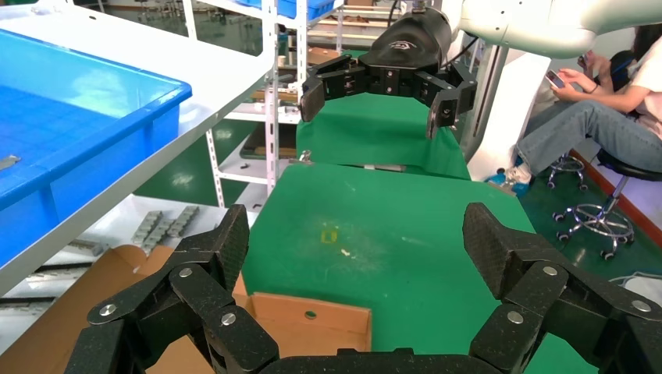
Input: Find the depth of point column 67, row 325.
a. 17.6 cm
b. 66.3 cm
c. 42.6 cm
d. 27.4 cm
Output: c. 42.6 cm
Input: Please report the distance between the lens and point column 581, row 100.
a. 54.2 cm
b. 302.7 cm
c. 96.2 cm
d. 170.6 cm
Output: d. 170.6 cm
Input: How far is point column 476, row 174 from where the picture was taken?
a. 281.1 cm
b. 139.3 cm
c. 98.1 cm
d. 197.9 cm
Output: d. 197.9 cm
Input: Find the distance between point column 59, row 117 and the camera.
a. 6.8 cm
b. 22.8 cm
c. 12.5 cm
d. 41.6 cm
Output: d. 41.6 cm
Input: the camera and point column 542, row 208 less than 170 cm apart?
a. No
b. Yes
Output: a. No
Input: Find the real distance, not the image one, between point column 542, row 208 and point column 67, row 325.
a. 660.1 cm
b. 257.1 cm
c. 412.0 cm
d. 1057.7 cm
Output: b. 257.1 cm
